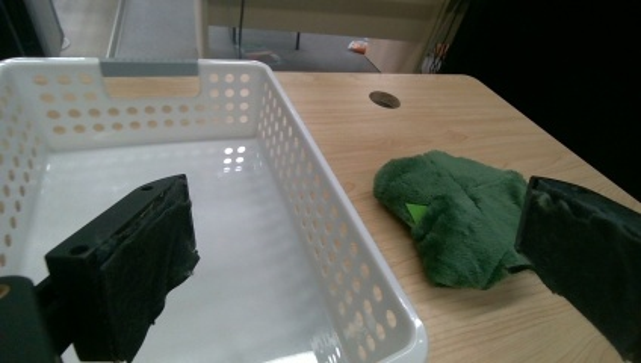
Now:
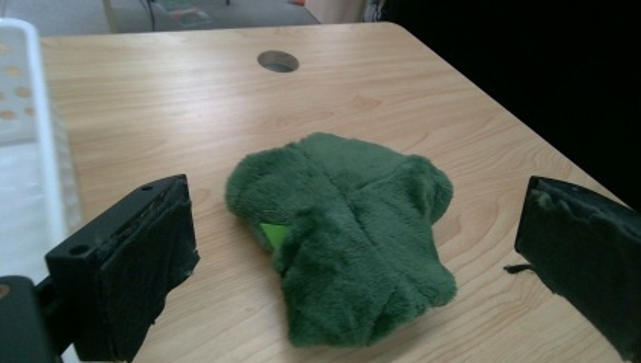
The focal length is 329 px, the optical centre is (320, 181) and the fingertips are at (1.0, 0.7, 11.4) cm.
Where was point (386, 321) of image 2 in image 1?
[501, 269]
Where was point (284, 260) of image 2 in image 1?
[424, 228]
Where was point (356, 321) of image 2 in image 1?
[480, 268]
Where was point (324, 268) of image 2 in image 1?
[457, 232]
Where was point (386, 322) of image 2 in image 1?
[501, 270]
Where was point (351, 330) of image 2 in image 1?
[476, 273]
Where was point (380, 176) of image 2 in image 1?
[489, 180]
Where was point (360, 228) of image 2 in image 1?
[479, 211]
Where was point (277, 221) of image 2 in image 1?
[419, 202]
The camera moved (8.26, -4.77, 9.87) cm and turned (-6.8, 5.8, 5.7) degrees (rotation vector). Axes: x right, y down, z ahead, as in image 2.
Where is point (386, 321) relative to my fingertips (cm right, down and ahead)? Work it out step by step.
Match in image 1: (501, 269)
Lens distortion: small
Corrected for the turn = (501, 269) rotated by (6.8, -5.8, -5.7) degrees = (462, 210)
Disparity in y = 210 - 321 = -111 px
Pixels from centre = 210 - 181 = 29 px
Depth = (focal length × move down - pixels from centre × move ahead) / disparity = (329 × (-4.77) - 29 × 9.87) / (-111) = (-1569.33 - 286.23) / (-111) = -1855.56 / (-111) = 16.7 cm
Right of the camera = (x - centre x) × depth / focal length = (386 - 320) × 16.7 / 329 = 3.4 cm
Down from the camera = (y - centre y) × depth / focal length = (321 - 181) × 16.7 / 329 = 7.1 cm
From the fingertips = (right, down, depth) - fingertips = (3.4, 7.1, 16.7) - (1.0, 0.7, 11.4) = (2.4, 6.4, 5.3) cm
Would the fingertips close on that exact spot? no
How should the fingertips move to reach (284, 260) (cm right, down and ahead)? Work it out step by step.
Match in image 1: (424, 228)
Lens distortion: small
Corrected for the turn = (424, 228) rotated by (6.8, -5.8, -5.7) degrees = (390, 179)
Disparity in x = 390 - 284 = 106 px
Pixels from centre = 390 - 320 = 70 px
Depth = (focal length × move right - pixels from centre × move ahead) / disparity = (329 × 8.26 - 70 × 9.87) / 106 = (2717.54 - 690.9) / 106 = 2026.64 / 106 = 19.1 cm
Right of the camera = (x - centre x) × depth / focal length = (284 - 320) × 19.1 / 329 = -2.1 cm
Down from the camera = (y - centre y) × depth / focal length = (260 - 181) × 19.1 / 329 = 4.6 cm
From the fingertips = (right, down, depth) - fingertips = (-2.1, 4.6, 19.1) - (1.0, 0.7, 11.4) = (-3.1, 3.9, 7.7) cm
Would the fingertips close on that exact spot? no
